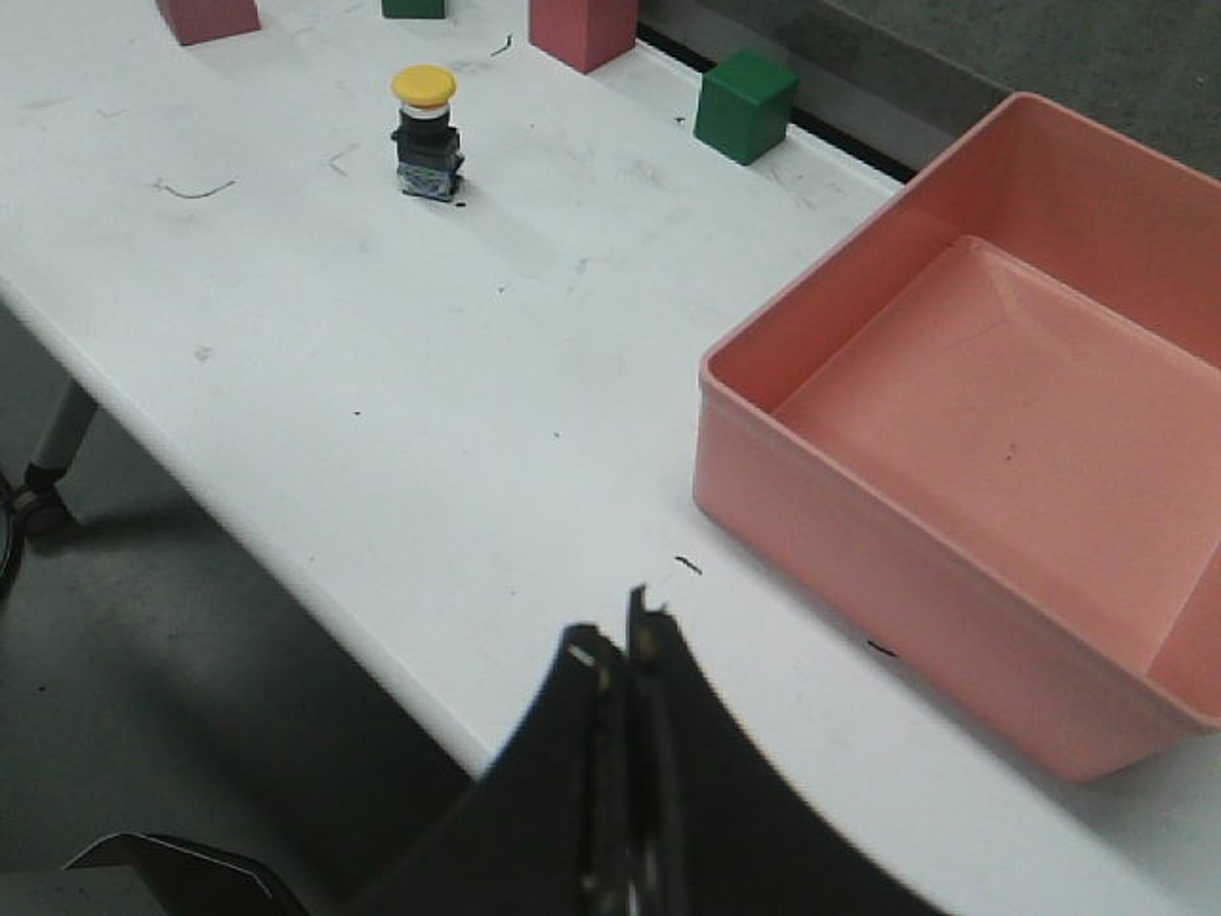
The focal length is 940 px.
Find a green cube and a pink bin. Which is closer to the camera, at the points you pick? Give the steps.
Green cube: at (748, 94), depth ≈ 62.5 cm
Pink bin: at (960, 430), depth ≈ 52.2 cm
Comparison: 52.2 < 62.5
Answer: pink bin
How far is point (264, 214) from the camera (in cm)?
58.9
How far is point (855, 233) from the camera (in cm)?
46.7
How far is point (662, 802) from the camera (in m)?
0.075
